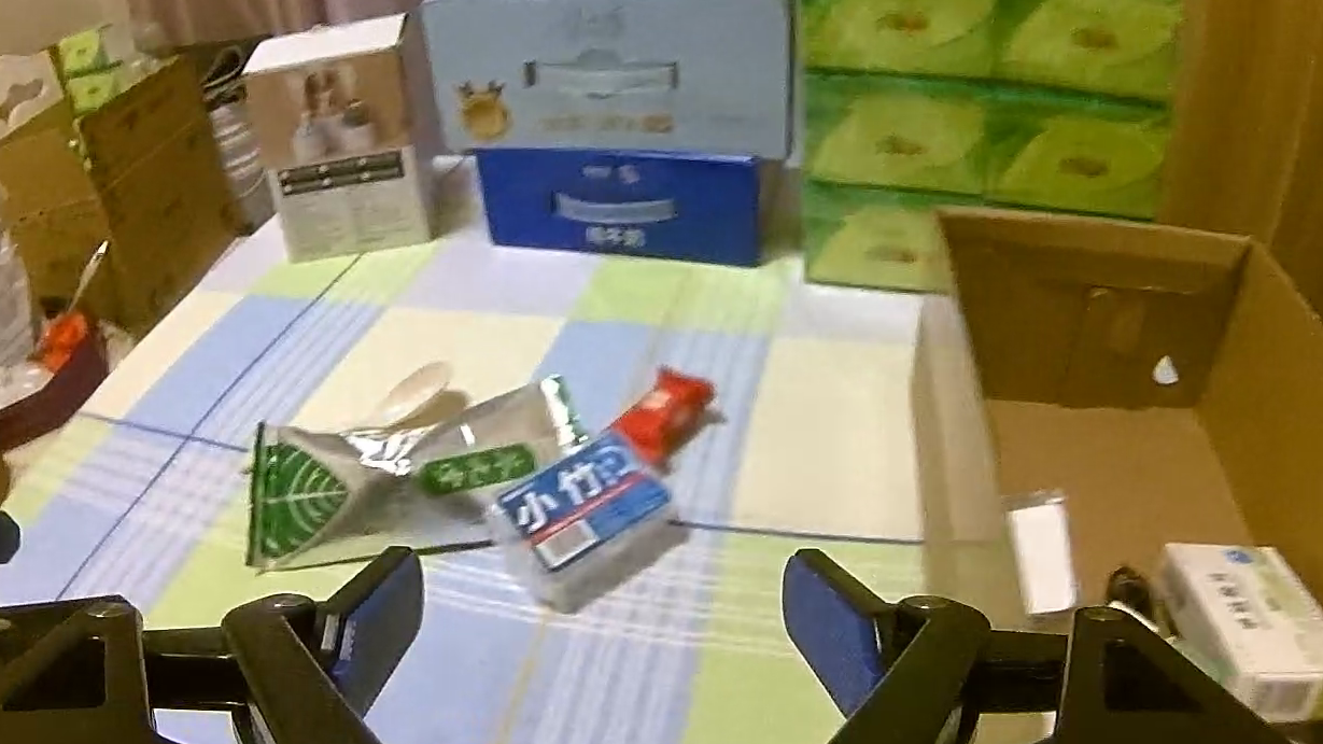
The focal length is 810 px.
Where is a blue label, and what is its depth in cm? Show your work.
Position in the image: (590, 497)
Endpoints: (560, 460), (607, 542)
Size in the image = √((607 − 560)² + (542 − 460)²) = 95 px
True size ≈ 4.8 cm
Depth = focal length × true size ÷ size in the image = 810 × 4.8 ÷ 95 = 40.9 cm
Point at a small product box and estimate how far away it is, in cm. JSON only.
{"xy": [583, 200], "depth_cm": 62.1}
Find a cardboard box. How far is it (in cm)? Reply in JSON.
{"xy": [590, 65], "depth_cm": 55.0}
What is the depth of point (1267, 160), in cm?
59.7
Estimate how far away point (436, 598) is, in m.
0.390
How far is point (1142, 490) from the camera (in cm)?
38.8
